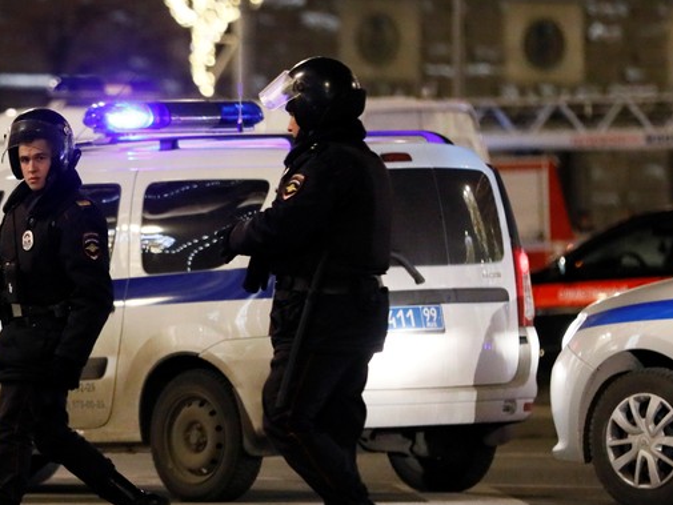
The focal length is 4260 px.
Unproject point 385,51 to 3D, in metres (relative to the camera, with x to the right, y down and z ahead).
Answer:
(0.81, -3.32, 70.39)

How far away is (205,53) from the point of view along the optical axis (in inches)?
2005

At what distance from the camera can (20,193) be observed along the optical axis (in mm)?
15708

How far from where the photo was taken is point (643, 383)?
63.8ft

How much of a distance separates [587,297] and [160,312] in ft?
37.0

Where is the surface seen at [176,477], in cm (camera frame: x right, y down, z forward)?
(-77, 109, 2052)

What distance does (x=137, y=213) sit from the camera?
2094cm

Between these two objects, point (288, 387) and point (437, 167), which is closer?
point (288, 387)

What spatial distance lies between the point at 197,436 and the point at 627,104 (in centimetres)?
3996

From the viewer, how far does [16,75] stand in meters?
65.2

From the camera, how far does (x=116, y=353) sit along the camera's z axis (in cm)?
2080

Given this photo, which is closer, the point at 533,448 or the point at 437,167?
the point at 437,167

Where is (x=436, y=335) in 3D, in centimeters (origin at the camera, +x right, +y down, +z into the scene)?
(47, 39, 2016)

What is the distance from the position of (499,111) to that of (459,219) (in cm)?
3843

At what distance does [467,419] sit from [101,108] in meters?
2.52

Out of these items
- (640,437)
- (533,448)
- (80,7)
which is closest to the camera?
(640,437)

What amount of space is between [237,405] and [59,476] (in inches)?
180

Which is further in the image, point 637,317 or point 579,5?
point 579,5

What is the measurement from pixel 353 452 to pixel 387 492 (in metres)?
6.98

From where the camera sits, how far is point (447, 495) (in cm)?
2151

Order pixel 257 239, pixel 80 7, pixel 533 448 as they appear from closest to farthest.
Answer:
pixel 257 239 → pixel 533 448 → pixel 80 7

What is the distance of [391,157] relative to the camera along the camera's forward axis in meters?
20.1

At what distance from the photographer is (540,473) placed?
24.1m
